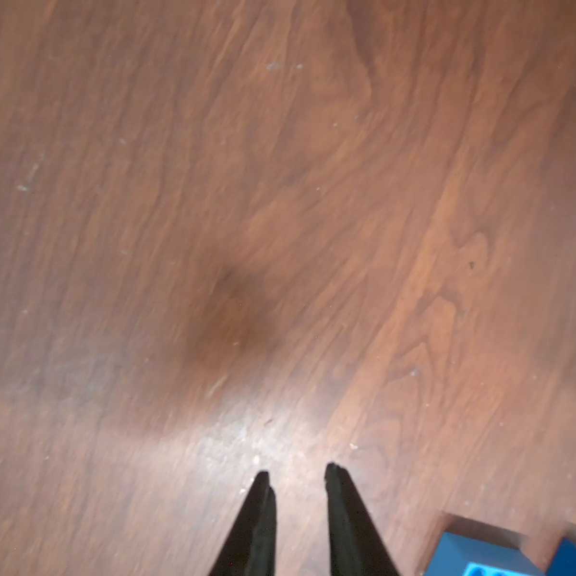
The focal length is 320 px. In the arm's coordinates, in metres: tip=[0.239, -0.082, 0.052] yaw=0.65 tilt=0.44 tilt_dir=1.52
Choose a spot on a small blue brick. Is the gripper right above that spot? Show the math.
Small blue brick: pixel (463, 557)
Where the gripper would land: (277, 405)
Gap right in the image ≈ 0.092 m
Gap up in the image ≈ -0.084 m
Image right, in the arm's axes = (cos(yaw), sin(yaw)) = (cos(0.65), sin(0.65)) = (0.796, 0.605)
Image up, in the arm's axes = (-sin(yaw), cos(yaw)) = (-0.605, 0.796)
Move = gap right × image right + gap up × image up = 0.092 × (0.796, 0.605) + (-0.084) × (-0.605, 0.796) = (0.124, -0.011) m
Goal = tip + move = (0.239, -0.082) + (0.124, -0.011) = (0.363, -0.093) m
Length of the move = √(0.124² + (-0.011)²) = 0.124 m
Lined up (within 0.02 m)? 0.124 ≥ 0.02, so no
